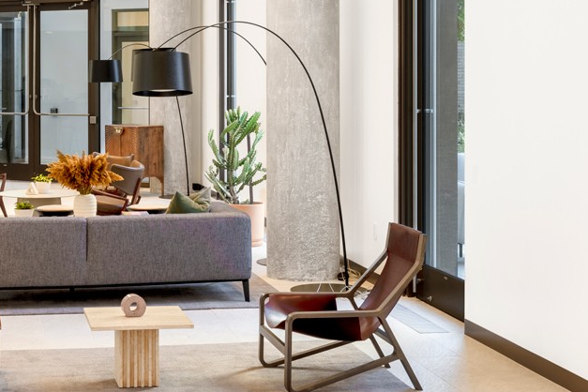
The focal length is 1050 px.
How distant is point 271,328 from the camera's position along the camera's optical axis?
19.0 ft

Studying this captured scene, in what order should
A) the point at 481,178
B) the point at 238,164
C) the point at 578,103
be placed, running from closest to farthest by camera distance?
the point at 578,103, the point at 481,178, the point at 238,164

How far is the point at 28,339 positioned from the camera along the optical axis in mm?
6401

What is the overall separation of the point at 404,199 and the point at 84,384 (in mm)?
3249

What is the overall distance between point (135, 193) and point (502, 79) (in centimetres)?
511

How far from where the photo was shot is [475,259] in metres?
6.58

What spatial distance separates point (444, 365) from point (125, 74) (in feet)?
33.1

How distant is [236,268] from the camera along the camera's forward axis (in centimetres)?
761

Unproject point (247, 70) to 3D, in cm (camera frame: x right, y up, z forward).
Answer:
(-54, 146, 1217)

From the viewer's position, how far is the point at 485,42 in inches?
248

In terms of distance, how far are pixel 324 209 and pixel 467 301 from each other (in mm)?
1984

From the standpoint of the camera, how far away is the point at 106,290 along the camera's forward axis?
26.0ft

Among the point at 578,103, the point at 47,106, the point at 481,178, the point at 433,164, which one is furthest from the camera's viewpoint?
the point at 47,106

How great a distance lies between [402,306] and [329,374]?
200 centimetres

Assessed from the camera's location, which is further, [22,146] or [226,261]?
[22,146]

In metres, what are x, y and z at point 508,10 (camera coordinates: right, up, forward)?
(1.19, 1.04, 6.00)

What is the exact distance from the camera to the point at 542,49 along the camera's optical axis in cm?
565

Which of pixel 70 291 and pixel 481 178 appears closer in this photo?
pixel 481 178

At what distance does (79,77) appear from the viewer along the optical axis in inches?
618

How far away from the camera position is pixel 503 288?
625 cm

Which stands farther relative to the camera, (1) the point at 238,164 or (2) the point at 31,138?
(2) the point at 31,138

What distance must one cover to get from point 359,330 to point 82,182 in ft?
10.1

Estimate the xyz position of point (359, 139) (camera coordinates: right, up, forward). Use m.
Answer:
(0.52, 0.46, 8.57)
